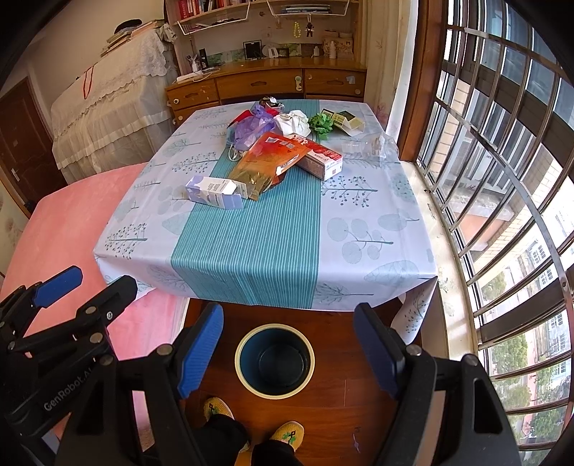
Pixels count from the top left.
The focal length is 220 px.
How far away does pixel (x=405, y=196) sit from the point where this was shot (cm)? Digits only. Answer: 36.2
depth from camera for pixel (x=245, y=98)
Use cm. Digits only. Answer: 102.8
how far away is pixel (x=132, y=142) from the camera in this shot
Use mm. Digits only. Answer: 1115
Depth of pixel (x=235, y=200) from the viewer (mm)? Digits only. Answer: 349
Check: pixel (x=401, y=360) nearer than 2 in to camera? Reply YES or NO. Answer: NO.
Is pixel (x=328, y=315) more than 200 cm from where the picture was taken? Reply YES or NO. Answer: NO.
